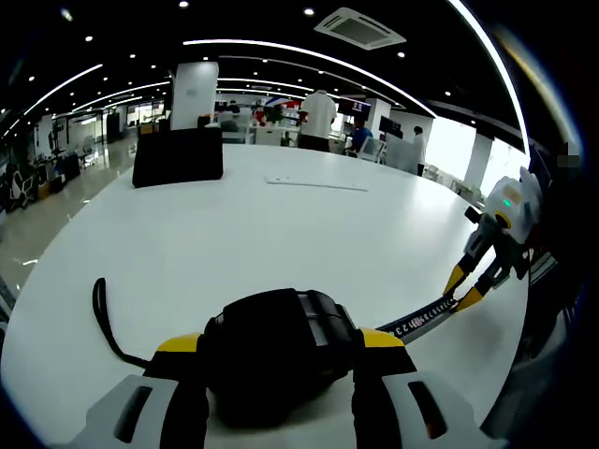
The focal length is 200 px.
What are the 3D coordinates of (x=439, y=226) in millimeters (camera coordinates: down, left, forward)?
(-29, -411, 431)

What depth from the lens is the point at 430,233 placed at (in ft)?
1.25

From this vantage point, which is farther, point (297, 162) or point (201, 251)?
point (297, 162)

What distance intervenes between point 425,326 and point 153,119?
255.98 inches

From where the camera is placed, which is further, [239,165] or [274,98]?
[274,98]

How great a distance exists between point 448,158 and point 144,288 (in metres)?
6.69

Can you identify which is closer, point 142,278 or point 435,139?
point 142,278

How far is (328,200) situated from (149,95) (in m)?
6.60

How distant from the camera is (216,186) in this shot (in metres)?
0.39

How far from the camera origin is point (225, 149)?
74.1 centimetres

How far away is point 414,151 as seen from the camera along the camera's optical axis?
62.73 inches

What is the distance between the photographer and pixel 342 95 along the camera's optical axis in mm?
5676

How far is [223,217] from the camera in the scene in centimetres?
29.1

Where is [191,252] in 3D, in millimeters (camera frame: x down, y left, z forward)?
(17, 117, 218)

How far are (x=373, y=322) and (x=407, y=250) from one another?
181 mm

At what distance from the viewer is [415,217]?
1.436ft

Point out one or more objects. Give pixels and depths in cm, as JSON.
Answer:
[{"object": "black tape measure case", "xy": [282, 351], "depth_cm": 6.9}]

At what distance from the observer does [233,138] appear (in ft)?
8.48
